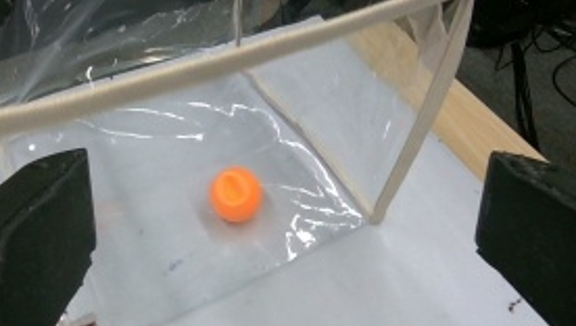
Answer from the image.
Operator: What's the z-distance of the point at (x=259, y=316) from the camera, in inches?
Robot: 12.3 in.
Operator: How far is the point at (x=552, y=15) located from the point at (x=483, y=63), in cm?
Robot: 34.9 cm.
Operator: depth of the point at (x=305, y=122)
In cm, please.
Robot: 41.5 cm.
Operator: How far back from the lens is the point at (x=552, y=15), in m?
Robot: 1.633 m.
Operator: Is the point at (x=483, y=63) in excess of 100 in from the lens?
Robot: No.
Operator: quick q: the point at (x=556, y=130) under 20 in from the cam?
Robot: No.
